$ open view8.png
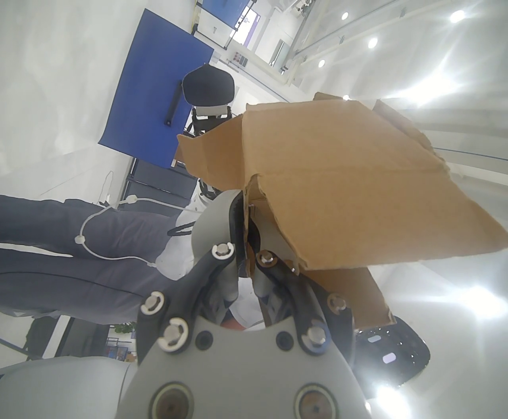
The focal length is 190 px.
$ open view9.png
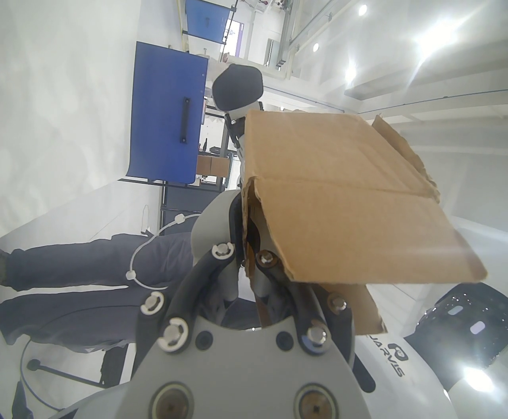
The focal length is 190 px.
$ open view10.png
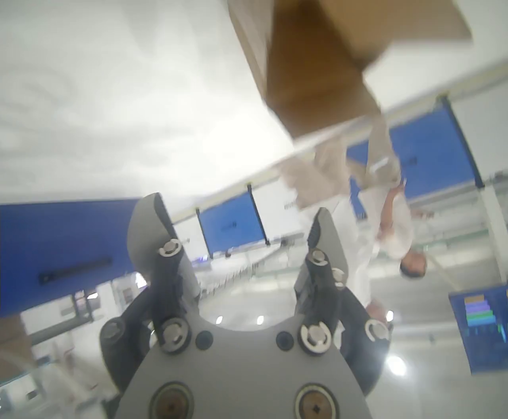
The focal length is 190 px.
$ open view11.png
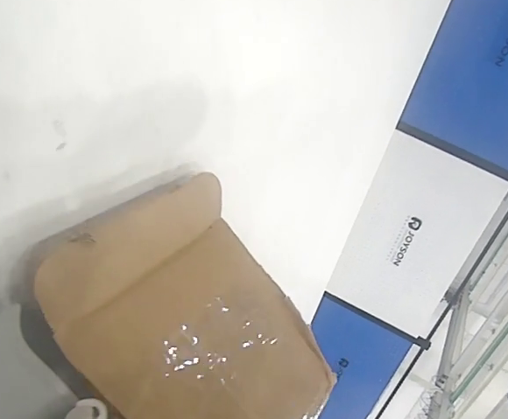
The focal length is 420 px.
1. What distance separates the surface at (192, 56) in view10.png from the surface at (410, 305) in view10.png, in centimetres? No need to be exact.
Approximately 518 centimetres
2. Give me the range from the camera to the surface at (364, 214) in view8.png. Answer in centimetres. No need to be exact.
Approximately 8 centimetres
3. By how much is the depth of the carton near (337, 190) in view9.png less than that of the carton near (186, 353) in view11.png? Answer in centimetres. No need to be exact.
3 centimetres
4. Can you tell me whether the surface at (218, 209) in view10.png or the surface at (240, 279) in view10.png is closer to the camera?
The surface at (218, 209) in view10.png
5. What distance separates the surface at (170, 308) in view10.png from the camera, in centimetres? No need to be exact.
Approximately 7 centimetres
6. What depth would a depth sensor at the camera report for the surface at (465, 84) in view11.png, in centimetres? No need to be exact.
Approximately 268 centimetres
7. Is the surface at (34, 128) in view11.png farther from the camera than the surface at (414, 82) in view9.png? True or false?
False
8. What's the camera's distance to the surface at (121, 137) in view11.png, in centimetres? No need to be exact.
Approximately 12 centimetres
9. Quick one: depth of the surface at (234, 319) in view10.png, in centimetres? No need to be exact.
Approximately 582 centimetres
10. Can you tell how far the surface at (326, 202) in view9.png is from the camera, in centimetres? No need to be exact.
Approximately 9 centimetres
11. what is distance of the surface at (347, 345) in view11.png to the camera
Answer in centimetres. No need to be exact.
Approximately 339 centimetres
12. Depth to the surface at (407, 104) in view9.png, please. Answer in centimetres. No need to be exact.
Approximately 418 centimetres
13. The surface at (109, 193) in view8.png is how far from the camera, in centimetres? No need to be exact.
Approximately 331 centimetres
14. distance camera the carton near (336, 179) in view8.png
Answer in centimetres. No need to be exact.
Approximately 9 centimetres
